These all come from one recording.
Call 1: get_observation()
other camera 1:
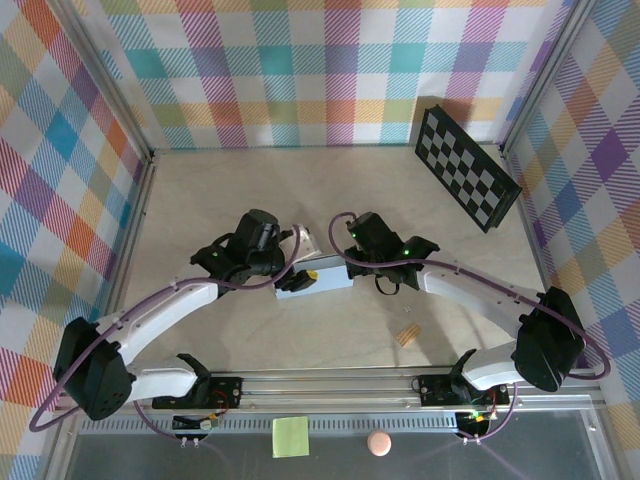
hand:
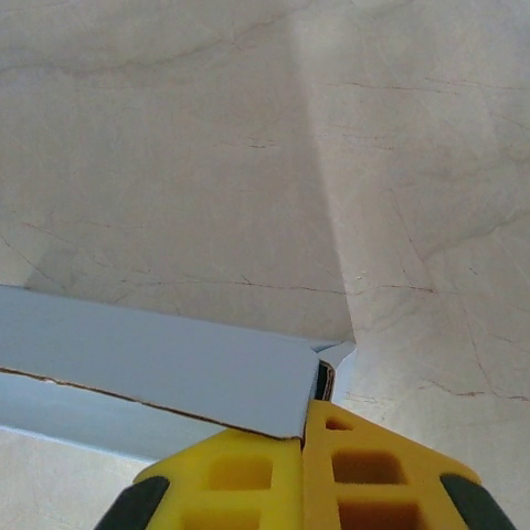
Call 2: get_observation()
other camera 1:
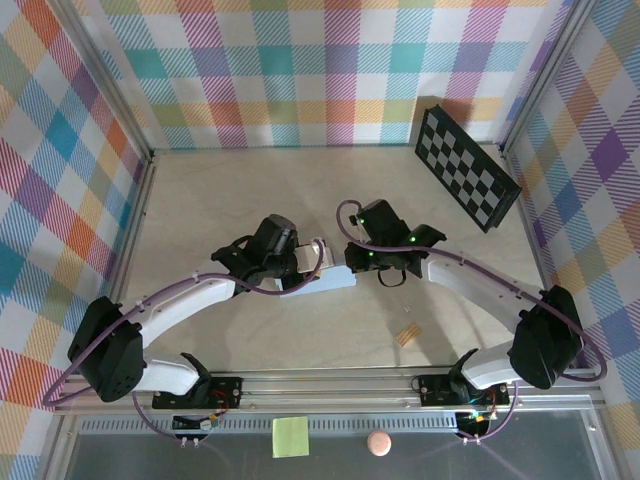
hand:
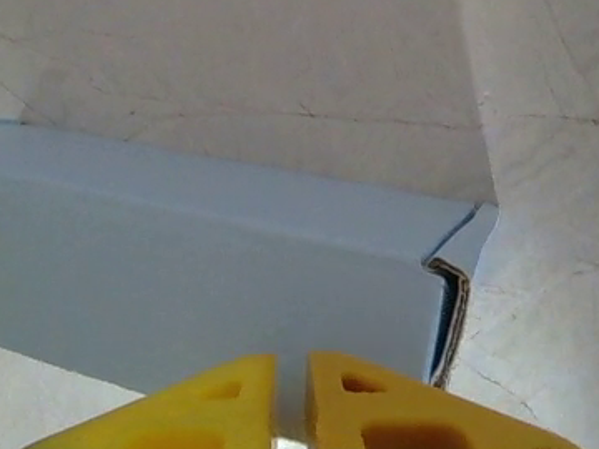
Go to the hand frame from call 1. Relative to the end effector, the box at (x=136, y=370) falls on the left.
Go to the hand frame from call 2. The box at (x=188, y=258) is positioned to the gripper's left.
